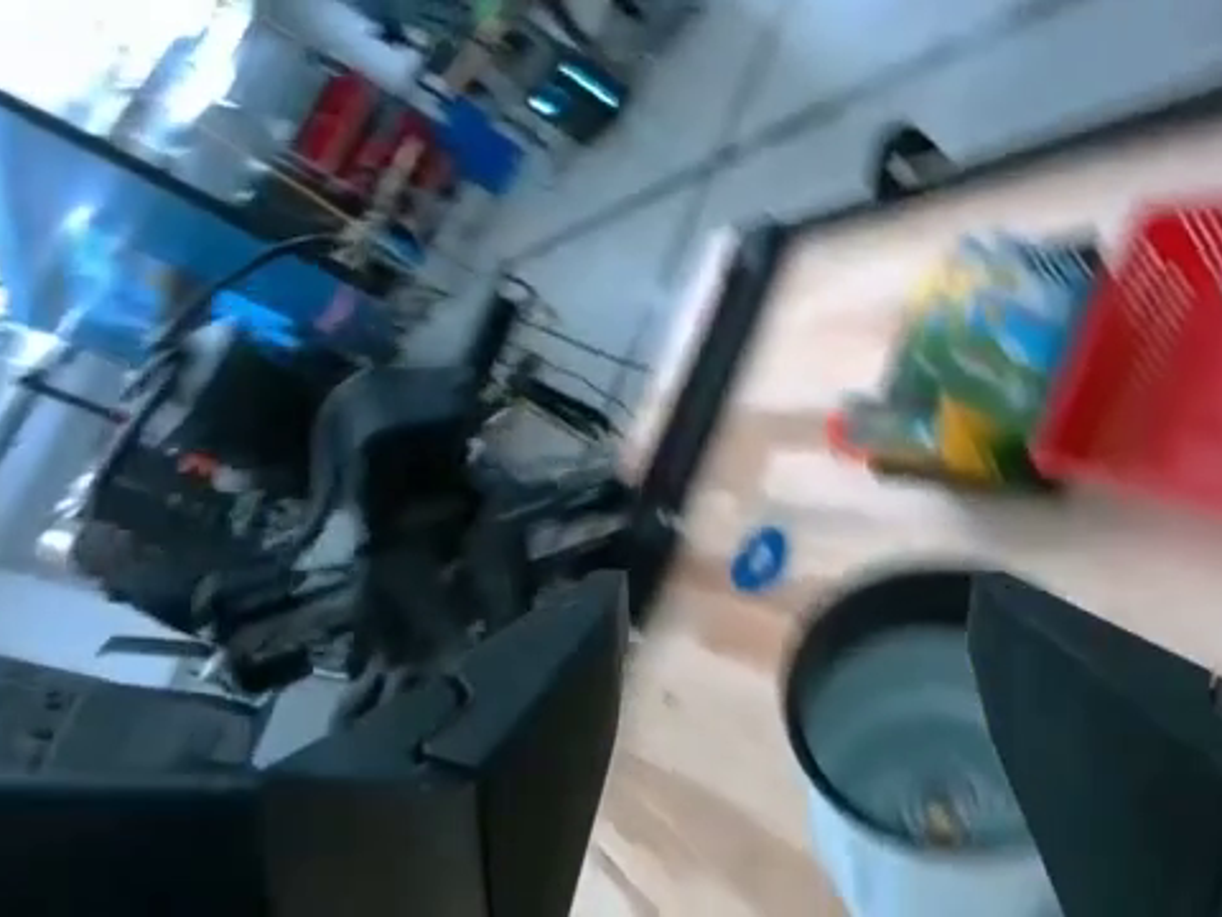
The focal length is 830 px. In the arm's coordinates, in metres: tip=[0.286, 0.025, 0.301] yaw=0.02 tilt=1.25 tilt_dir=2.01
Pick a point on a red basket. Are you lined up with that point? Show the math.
Red basket: pixel (1192, 419)
Spot straight below the gripper: right of the picture
Offset right in the picture ≈ -0.021 m
Offset up in the picture ≈ 0.232 m
Picture right, in the arm's axes = (cos(yaw), sin(yaw)) = (cos(0.02), sin(0.02)) = (1.000, 0.020)
Picture up, in the arm's axes = (-sin(yaw), cos(yaw)) = (-0.020, 1.000)
Move = offset right * picture right + offset up * picture up = -0.021 * (1.000, 0.020) + 0.232 * (-0.020, 1.000) = (-0.026, 0.232) m
Target = tip + move = (0.286, 0.025) + (-0.026, 0.232) = (0.260, 0.257) m
Distance to move = sqrt((-0.026)^2 + 0.232^2) = 0.233 m
Lined up (within 0.02 m)? 0.233 >= 0.02, so no
